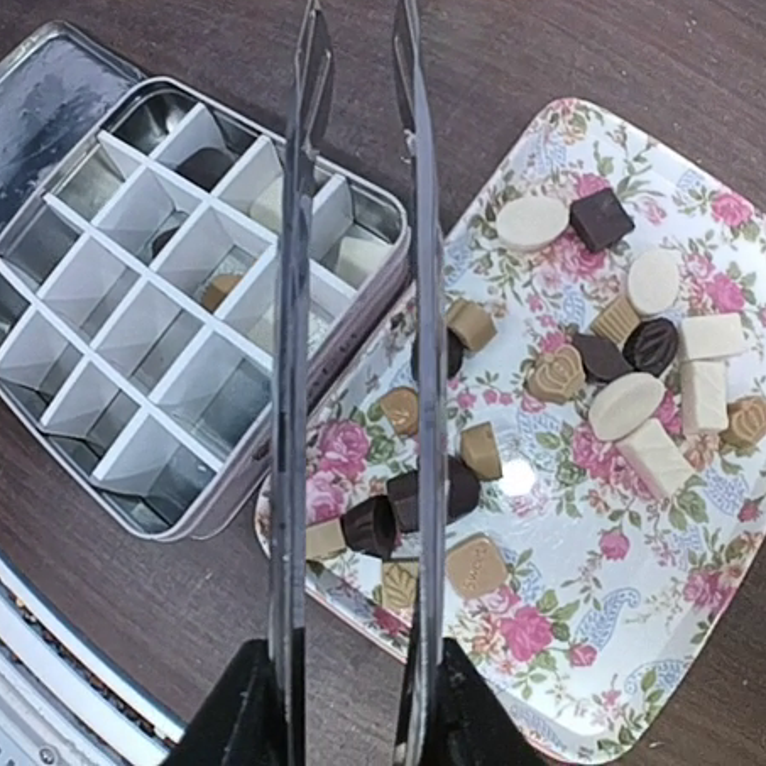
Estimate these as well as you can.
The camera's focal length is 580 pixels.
in-hand camera vertical offset from the gripper axis to the chocolate at (601, 220)	Up: 4.4 cm.
left or right from the fingertips to the floral tray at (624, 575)	Right.
the chocolate at (601, 220) horizontal offset from tool tip	Right: 12.8 cm.
camera range to the chocolate at (601, 220)	26.3 cm.
